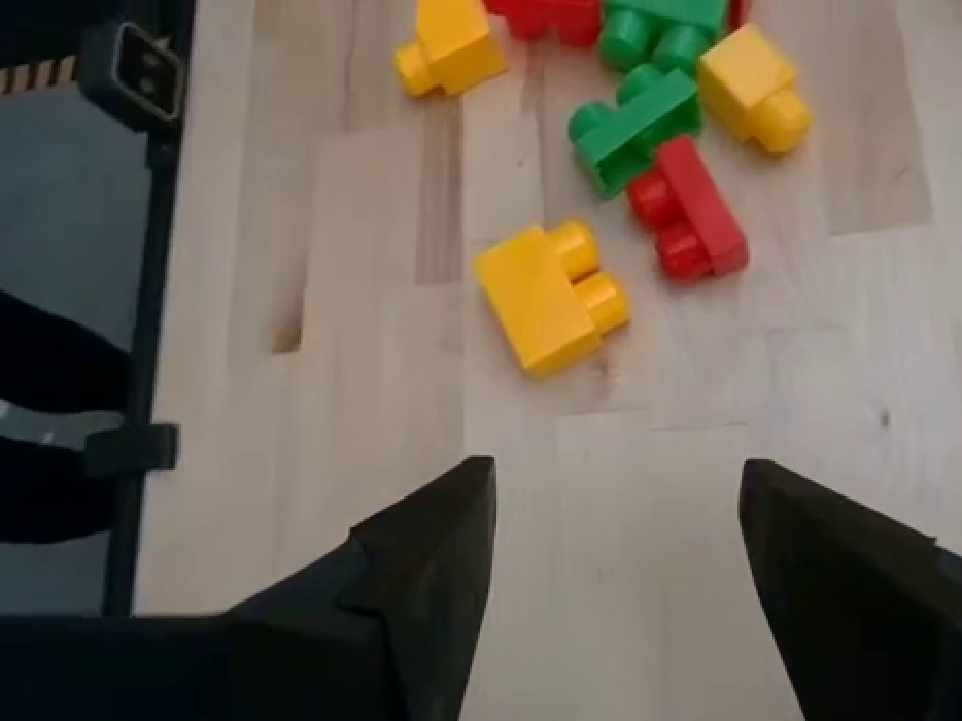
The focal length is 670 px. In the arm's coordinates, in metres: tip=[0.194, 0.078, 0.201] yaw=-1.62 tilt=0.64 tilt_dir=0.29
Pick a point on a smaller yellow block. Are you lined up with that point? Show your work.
Smaller yellow block: pixel (746, 71)
Spot straight below the gripper: (697, 512)
Offset right in the image ≈ 0.035 m
Offset up in the image ≈ 0.205 m
Image right, in the arm's axes = (cos(yaw), sin(yaw)) = (cos(-1.62), sin(-1.62)) = (-0.049, -0.999)
Image up, in the arm's axes = (-sin(yaw), cos(yaw)) = (0.999, -0.049)
Move = offset right · image right + offset up · image up = 0.035 · (-0.049, -0.999) + 0.205 · (0.999, -0.049) = (0.203, -0.045) m
Target = tip + move = (0.194, 0.078) + (0.203, -0.045) = (0.397, 0.033) m
Distance to move = √(0.203² + (-0.045)²) = 0.208 m
Lined up (within 0.02 m)? 0.208 ≥ 0.02, so no
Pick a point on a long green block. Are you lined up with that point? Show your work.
Long green block: pixel (616, 136)
Spot straight below the gripper: (697, 512)
Offset right in the image ≈ -0.028 m
Offset up in the image ≈ 0.177 m
Image right, in the arm's axes = (cos(yaw), sin(yaw)) = (cos(-1.62), sin(-1.62)) = (-0.049, -0.999)
Image up, in the arm's axes = (-sin(yaw), cos(yaw)) = (0.999, -0.049)
Move = offset right · image right + offset up · image up = -0.028 · (-0.049, -0.999) + 0.177 · (0.999, -0.049) = (0.178, 0.019) m
Target = tip + move = (0.194, 0.078) + (0.178, 0.019) = (0.372, 0.097) m
Distance to move = √(0.178² + 0.019²) = 0.179 m
Lined up (within 0.02 m)? 0.179 ≥ 0.02, so no
